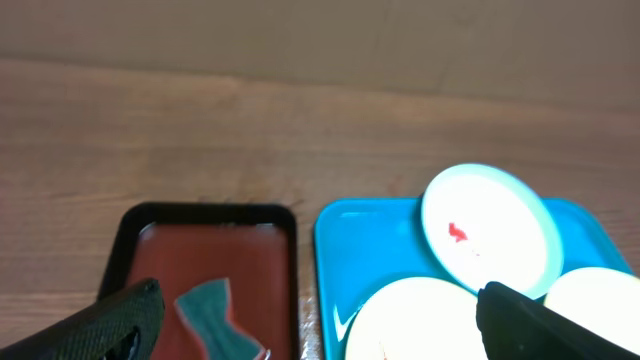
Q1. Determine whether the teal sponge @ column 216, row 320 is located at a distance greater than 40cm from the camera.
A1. No.

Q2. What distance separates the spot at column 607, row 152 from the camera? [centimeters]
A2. The spot at column 607, row 152 is at a depth of 58cm.

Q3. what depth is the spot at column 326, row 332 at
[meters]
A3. Seen from the camera, the spot at column 326, row 332 lies at a depth of 0.33m.

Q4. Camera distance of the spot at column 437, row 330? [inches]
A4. The spot at column 437, row 330 has a depth from the camera of 14in.

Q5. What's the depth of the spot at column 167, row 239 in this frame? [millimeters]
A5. From where the picture was taken, the spot at column 167, row 239 is about 373mm away.

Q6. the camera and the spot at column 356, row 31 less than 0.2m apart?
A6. No.

